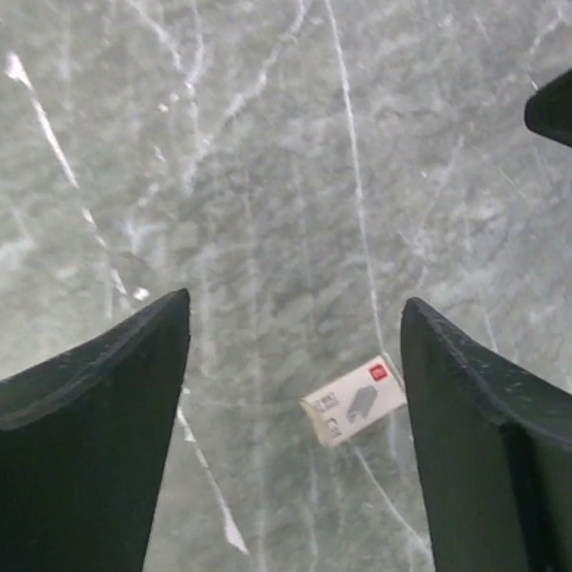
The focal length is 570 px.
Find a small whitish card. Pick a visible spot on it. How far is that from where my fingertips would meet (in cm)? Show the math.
Where the fingertips would meet: at (294, 307), depth ~ 14.9 cm
Small whitish card: at (340, 410), depth ~ 31.8 cm
Ahead = object depth - fingertip depth = 31.8 - 14.9 = 16.9 cm
Right of the fingertips ~ 1.9 cm
Down from the fingertips ~ 7.7 cm
Straight-line distance = sqrt(ahead**2 + right**2 + down**2) = sqrt(16.9**2 + 1.9**2 + 7.7**2) = 18.7 cm
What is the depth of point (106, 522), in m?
0.091
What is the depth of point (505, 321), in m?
0.376
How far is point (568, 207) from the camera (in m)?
0.415
